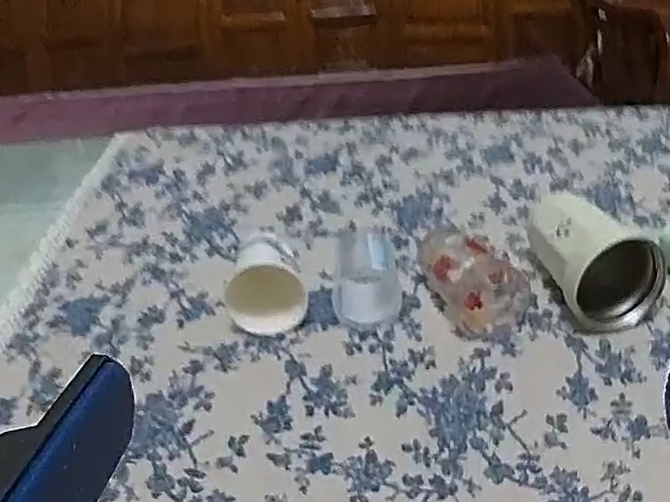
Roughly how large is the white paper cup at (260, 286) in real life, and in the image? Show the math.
Real size ≈ 8.1 cm
Opposite edges: (242, 248), (282, 333)
Size in pixels = √((282 − 242)² + (333 − 248)²) = 94 px
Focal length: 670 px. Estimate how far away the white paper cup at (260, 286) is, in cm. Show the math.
Distance = focal length × real size ÷ size in pixels = 670 × 8.1 ÷ 94 = 57.7 cm
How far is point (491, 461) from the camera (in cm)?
42.4
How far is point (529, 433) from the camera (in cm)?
44.8
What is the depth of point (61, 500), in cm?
8.2
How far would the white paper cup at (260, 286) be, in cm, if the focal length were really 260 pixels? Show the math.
Distance = focal length × real size ÷ size in pixels = 260 × 8.1 ÷ 94 = 22.4 cm
